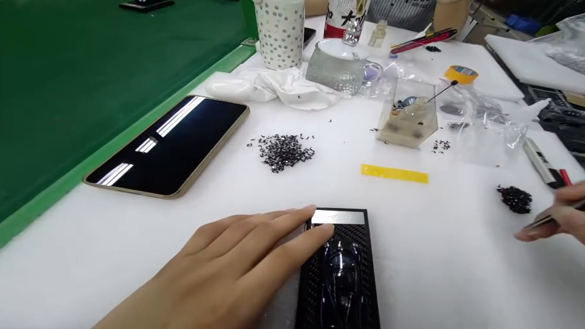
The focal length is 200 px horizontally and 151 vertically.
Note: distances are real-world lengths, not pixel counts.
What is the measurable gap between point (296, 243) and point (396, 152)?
192 mm

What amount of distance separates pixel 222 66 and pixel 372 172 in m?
0.382

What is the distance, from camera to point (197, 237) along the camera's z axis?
15.6cm

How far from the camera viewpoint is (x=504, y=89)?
0.375 meters

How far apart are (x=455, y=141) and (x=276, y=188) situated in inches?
10.33

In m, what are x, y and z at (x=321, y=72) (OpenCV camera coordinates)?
(0.048, -0.192, 0.323)

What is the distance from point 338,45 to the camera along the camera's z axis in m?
0.289

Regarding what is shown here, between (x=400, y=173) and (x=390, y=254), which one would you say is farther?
(x=400, y=173)

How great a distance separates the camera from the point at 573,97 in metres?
0.400

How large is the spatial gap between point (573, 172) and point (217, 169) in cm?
47.3

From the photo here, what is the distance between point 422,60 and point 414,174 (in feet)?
1.424

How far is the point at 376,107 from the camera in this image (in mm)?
302

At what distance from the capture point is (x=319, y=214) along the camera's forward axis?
0.185 meters

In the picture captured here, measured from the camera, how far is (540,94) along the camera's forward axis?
43.0 cm

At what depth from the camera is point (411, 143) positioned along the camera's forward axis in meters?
0.241

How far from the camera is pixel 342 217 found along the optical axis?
0.589 feet

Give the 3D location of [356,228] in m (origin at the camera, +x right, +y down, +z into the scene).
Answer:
(0.055, 0.073, 0.166)

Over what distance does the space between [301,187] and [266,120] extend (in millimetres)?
132

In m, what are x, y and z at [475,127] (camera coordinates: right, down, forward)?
(0.264, -0.070, 0.250)
